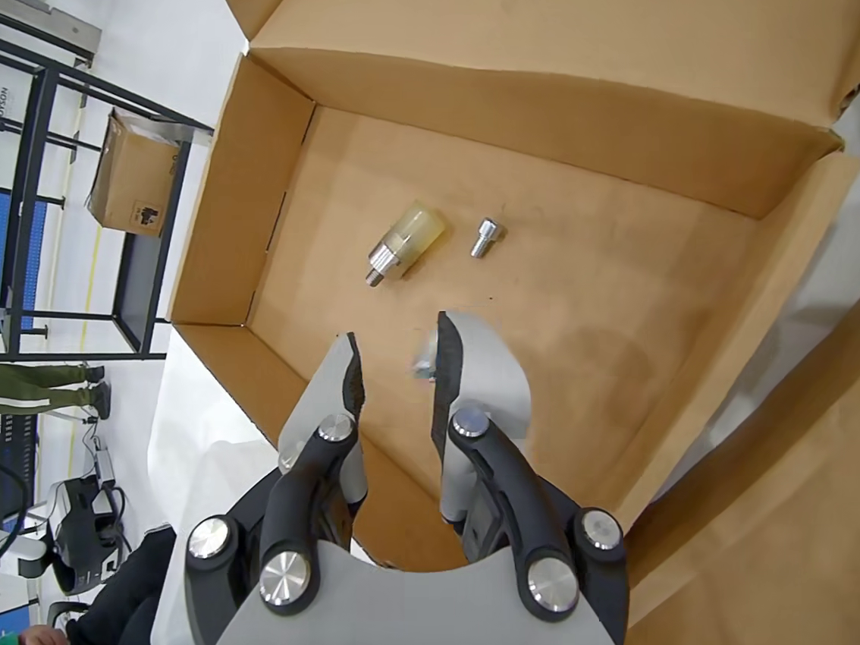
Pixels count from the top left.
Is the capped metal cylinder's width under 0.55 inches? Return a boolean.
False
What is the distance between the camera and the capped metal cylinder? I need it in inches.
About 9 inches.
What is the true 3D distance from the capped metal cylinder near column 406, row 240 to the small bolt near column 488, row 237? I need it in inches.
About 2 inches.
